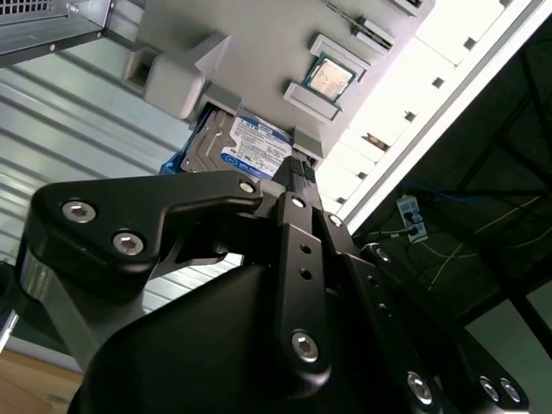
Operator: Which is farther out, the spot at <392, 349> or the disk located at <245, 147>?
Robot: The disk located at <245, 147>.
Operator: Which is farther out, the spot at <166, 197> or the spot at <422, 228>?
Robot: The spot at <422, 228>.
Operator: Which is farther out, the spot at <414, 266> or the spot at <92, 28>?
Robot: The spot at <414, 266>.
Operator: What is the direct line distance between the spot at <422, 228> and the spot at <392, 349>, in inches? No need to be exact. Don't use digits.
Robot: Fifty-seven inches.
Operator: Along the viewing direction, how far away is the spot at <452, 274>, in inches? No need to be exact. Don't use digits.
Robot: Sixty-one inches.
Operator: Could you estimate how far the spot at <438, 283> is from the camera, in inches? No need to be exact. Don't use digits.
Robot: Sixty-two inches.
